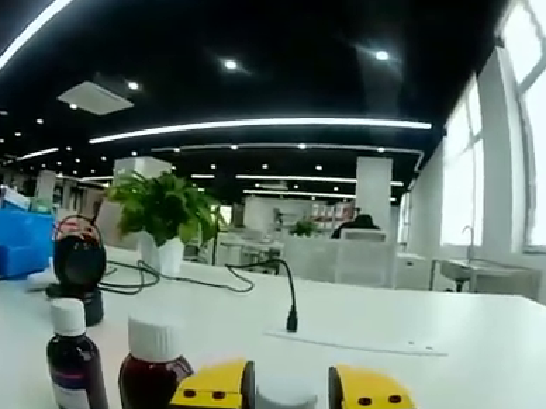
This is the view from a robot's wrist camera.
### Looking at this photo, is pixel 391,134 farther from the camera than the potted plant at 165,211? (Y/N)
Y

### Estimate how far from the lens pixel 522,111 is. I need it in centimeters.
158.4 cm from the camera.

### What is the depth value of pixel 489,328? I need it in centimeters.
It's roughly 44.2 cm from the lens.

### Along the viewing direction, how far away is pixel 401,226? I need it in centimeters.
Roughly 530.2 cm from the viewpoint.

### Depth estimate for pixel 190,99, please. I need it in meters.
Roughly 3.963 m from the viewpoint.

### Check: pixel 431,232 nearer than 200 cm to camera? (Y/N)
N

